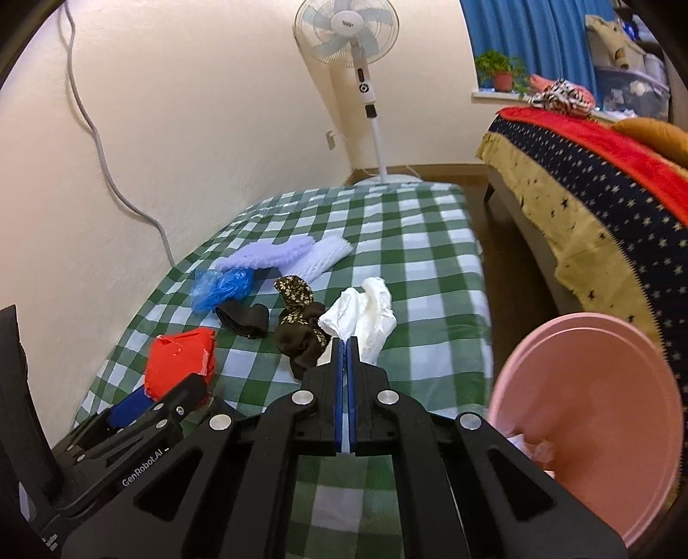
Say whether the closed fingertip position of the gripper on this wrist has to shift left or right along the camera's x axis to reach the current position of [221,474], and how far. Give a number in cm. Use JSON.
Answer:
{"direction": "left", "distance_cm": 3.3}

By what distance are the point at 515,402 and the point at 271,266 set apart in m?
0.34

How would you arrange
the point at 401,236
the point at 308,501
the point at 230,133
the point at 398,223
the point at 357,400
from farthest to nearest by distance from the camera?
1. the point at 230,133
2. the point at 398,223
3. the point at 401,236
4. the point at 308,501
5. the point at 357,400

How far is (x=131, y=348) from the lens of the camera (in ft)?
0.86

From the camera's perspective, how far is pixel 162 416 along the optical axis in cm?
10.0

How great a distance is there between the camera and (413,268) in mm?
284

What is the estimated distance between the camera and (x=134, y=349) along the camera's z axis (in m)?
0.26

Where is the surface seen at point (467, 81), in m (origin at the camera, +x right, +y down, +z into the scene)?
(0.645, -1.054, 0.965)

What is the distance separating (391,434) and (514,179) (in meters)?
0.81

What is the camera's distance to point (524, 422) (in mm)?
271

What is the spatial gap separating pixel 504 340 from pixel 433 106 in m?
1.20

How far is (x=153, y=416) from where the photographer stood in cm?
9.6

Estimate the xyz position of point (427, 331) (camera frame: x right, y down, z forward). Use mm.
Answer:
(71, 41, 216)

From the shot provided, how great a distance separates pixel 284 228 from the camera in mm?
460

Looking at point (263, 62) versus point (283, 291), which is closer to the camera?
point (283, 291)

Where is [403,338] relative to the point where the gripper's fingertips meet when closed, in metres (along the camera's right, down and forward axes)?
(0.050, 0.011, 0.089)

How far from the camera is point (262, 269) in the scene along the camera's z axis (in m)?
0.36

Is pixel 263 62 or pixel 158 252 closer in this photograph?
pixel 158 252

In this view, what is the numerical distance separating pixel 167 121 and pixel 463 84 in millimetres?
1366

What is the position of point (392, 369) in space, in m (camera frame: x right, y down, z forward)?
(0.039, 0.068, 0.199)

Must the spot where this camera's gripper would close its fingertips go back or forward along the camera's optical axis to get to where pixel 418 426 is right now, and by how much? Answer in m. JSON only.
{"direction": "back", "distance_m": 0.065}

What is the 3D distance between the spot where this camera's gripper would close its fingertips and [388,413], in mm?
58

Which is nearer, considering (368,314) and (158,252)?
(368,314)

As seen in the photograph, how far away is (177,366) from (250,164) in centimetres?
60.6

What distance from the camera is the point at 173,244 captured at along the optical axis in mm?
411

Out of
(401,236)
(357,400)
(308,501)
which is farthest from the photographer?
(401,236)

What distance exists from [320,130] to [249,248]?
90.3 cm
